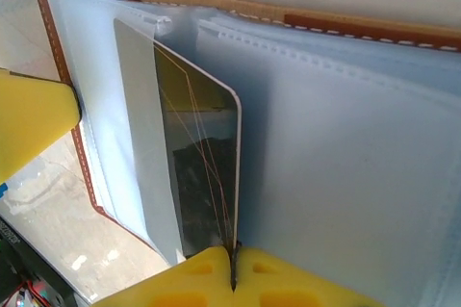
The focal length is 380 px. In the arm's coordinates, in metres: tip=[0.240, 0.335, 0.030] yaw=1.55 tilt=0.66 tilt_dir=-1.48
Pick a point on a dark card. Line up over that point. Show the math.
Dark card: at (203, 173)
Going straight down, the gripper lands at: (256, 244)
Error right in the image ≈ -0.012 m
Error up in the image ≈ 0.021 m
Image right, in the arm's axes = (cos(yaw), sin(yaw)) = (cos(1.55), sin(1.55)) = (0.021, 1.000)
Image up, in the arm's axes = (-sin(yaw), cos(yaw)) = (-1.000, 0.021)
Move = error right × image right + error up × image up = -0.012 × (0.021, 1.000) + 0.021 × (-1.000, 0.021) = (-0.021, -0.012) m
Target = tip + move = (0.240, 0.335) + (-0.021, -0.012) = (0.219, 0.323) m
Length of the move = √((-0.021)² + (-0.012)²) = 0.024 m
Lined up before the move (within 0.02 m)? 0.024 ≥ 0.02, so no
